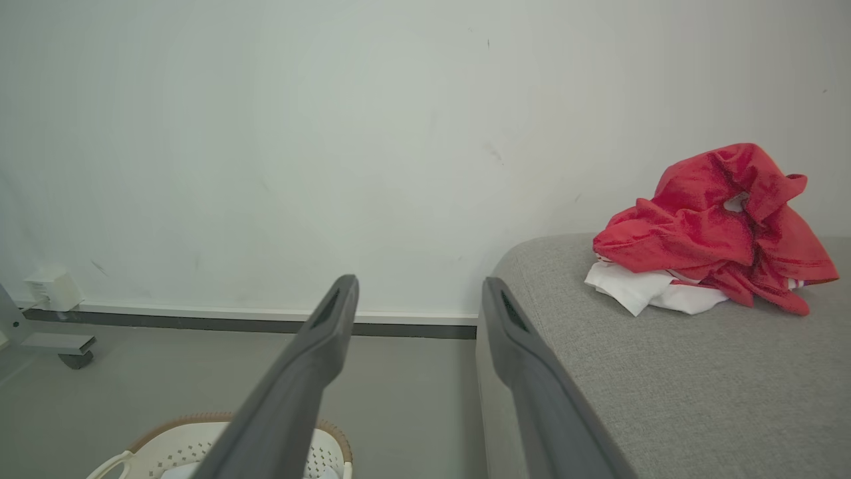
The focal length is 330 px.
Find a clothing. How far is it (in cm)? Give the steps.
Pixel: (715, 229)
Edge pixels: (708, 286), (751, 144)
Size in the image = sqrt((751 - 708)^2 + (286 - 144)^2) = 148 px
True size ≈ 13.6 cm
Depth = focal length * true size / size in the image = 330 * 13.6 / 148 = 30.3 cm
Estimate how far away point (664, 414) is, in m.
0.222
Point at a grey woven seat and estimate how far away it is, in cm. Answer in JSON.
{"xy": [665, 386], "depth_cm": 23.8}
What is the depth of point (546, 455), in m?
0.060
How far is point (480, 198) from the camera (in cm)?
60.4
